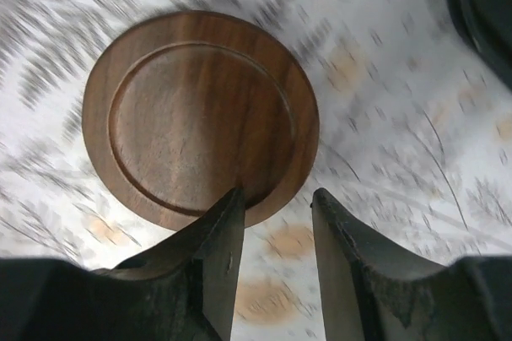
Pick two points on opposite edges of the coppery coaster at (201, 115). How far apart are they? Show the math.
Physical size ≈ 8.9 cm
Edges: (82, 126), (317, 113)
Apparent size = √((317 - 82)² + (126 - 113)²) = 235 px
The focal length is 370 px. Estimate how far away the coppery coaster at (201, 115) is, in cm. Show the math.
Depth = focal length × physical size / apparent size = 370 × 8.9 / 235 = 14.0 cm
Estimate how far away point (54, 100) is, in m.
0.14
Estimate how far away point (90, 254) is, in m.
0.16
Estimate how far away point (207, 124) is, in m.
0.14
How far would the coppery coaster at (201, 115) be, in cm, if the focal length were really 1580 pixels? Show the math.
Depth = focal length × physical size / apparent size = 1580 × 8.9 / 235 = 59.8 cm
